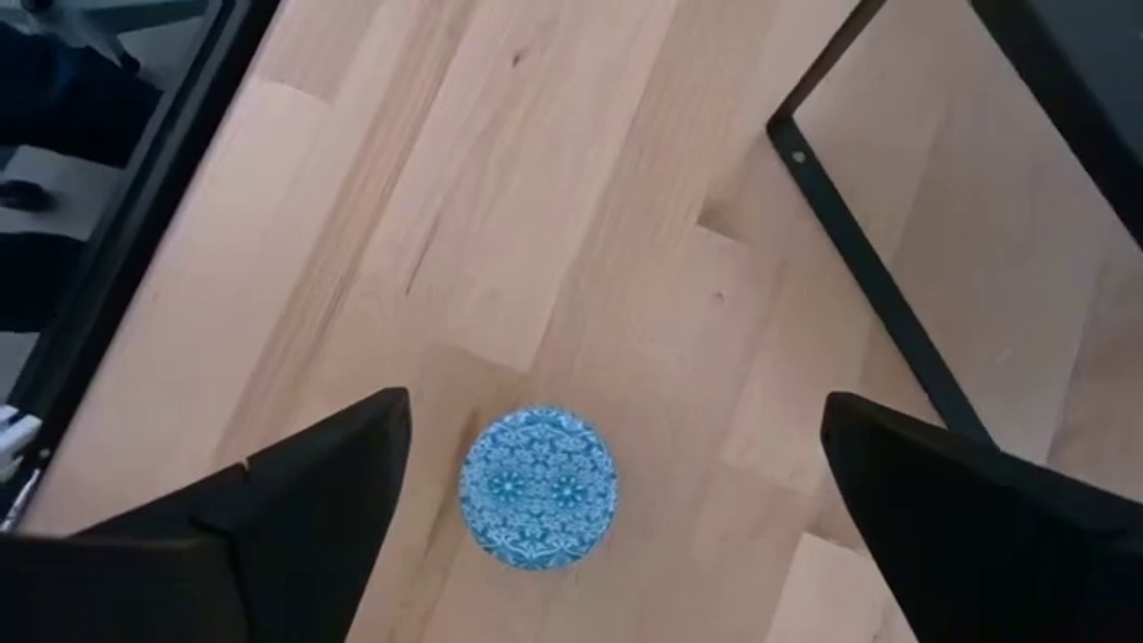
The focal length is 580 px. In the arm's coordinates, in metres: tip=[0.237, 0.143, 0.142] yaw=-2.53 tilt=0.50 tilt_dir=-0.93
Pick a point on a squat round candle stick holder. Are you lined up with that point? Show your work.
Squat round candle stick holder: at (538, 472)
Where the gripper would land: (597, 410)
Offset right in the image ≈ -0.024 m
Offset up in the image ≈ -0.024 m
Image right, in the arm's axes = (cos(yaw), sin(yaw)) = (cos(-2.53), sin(-2.53)) = (-0.819, -0.574)
Image up, in the arm's axes = (-sin(yaw), cos(yaw)) = (0.574, -0.819)
Move = offset right * image right + offset up * image up = -0.024 * (-0.819, -0.574) + (-0.024) * (0.574, -0.819) = (0.006, 0.033) m
Target = tip + move = (0.237, 0.143) + (0.006, 0.033) = (0.243, 0.176) m
Length of the move = sqrt(0.006^2 + 0.033^2) = 0.034 m
Lined up (within 0.02 m)? 0.034 >= 0.02, so no
